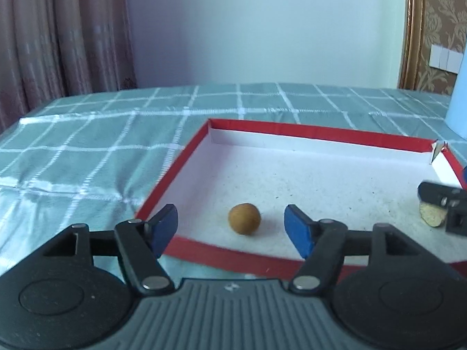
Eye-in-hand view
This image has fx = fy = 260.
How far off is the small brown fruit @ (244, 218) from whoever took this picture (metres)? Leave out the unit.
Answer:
0.195
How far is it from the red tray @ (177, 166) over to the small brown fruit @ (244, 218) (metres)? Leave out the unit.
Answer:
0.090
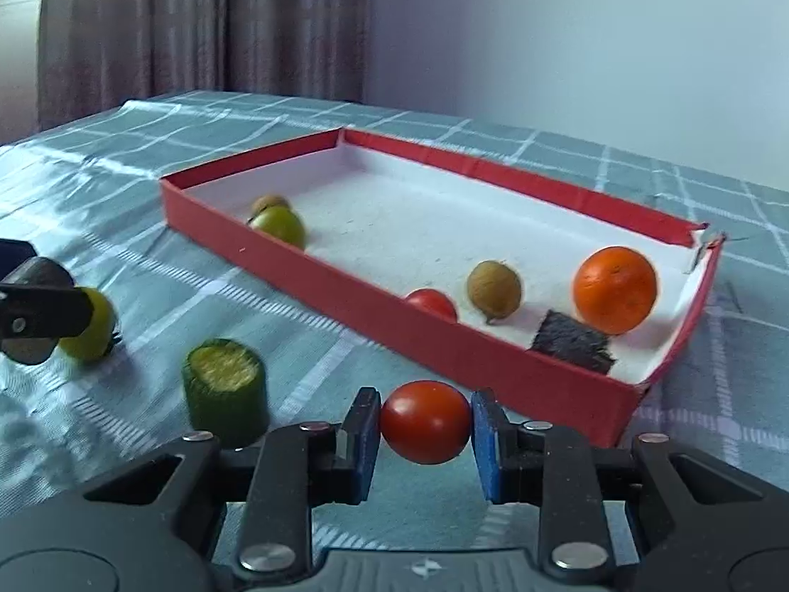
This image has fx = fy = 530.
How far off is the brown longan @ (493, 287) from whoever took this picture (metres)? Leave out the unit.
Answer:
0.258
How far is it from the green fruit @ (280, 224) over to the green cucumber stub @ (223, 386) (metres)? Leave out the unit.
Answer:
0.128
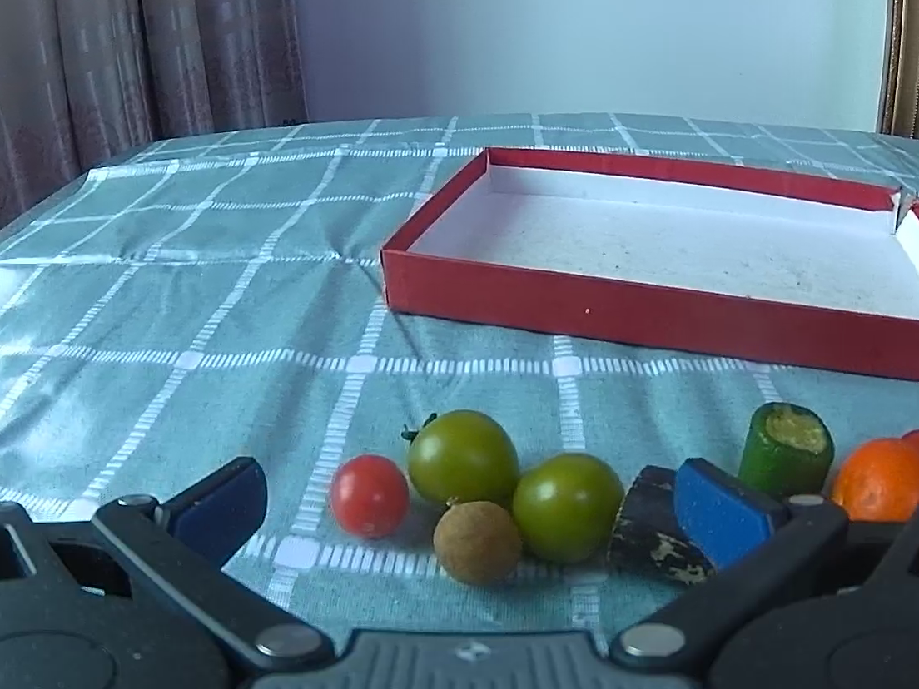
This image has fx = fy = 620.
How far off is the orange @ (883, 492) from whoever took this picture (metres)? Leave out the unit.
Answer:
0.147
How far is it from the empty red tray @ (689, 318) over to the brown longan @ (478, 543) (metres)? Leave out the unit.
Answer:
0.147
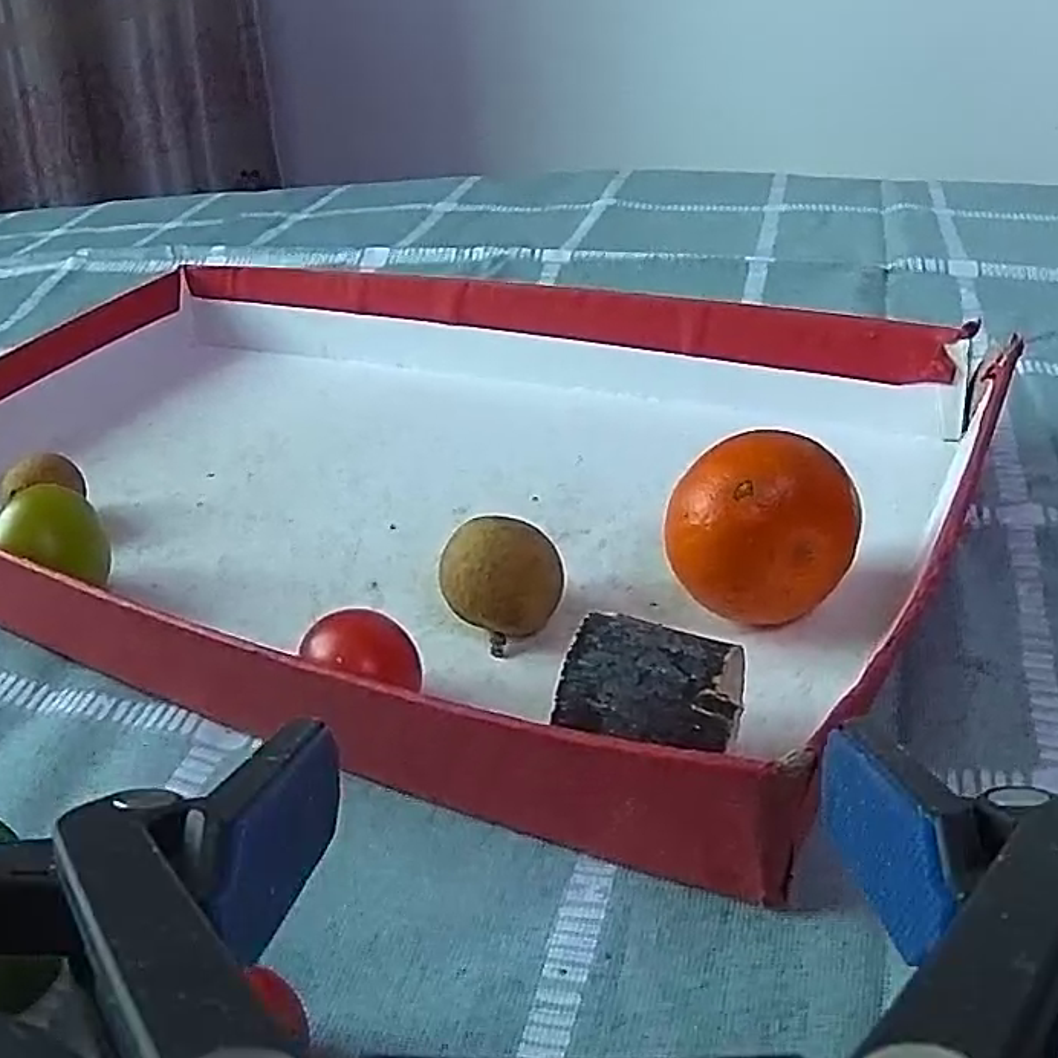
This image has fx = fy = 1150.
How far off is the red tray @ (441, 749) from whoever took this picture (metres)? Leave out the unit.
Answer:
0.206
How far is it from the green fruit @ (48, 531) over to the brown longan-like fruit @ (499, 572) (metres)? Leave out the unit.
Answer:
0.121
